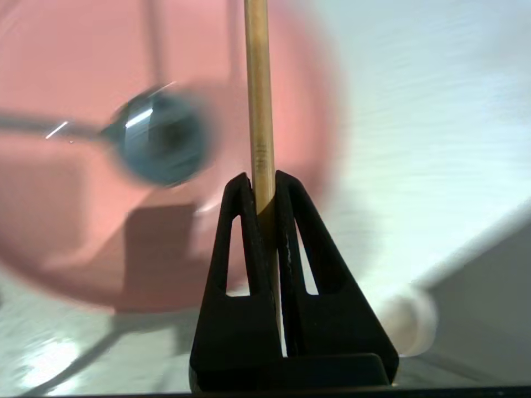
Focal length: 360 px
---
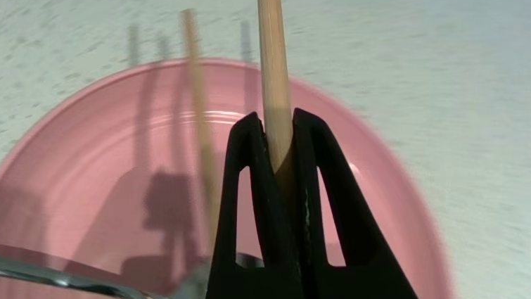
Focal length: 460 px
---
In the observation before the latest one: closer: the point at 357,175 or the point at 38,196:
the point at 38,196
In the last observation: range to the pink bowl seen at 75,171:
7.7in
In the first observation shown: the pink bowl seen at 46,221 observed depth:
6.2in
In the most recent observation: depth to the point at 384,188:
9.2in
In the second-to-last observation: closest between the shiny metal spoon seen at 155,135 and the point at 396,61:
the shiny metal spoon seen at 155,135
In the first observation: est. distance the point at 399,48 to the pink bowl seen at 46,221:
9.1in
